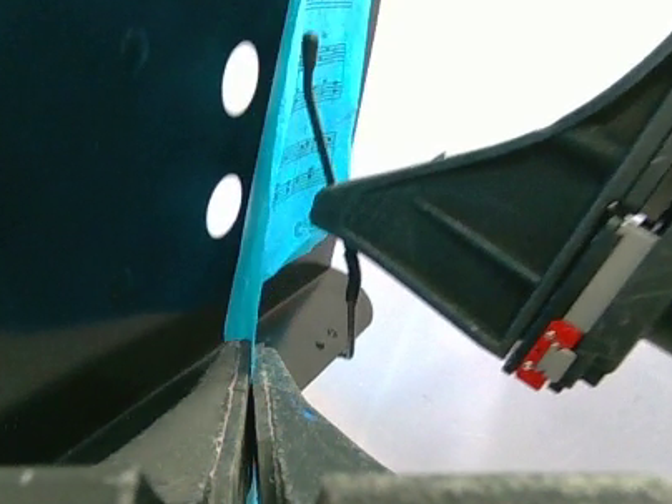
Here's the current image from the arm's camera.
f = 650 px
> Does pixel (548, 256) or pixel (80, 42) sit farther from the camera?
pixel (548, 256)
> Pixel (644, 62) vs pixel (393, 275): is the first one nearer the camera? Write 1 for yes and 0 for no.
1
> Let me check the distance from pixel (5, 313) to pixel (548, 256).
5.7 inches
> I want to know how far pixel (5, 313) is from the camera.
5.5 inches
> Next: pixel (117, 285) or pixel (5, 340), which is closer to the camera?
pixel (5, 340)
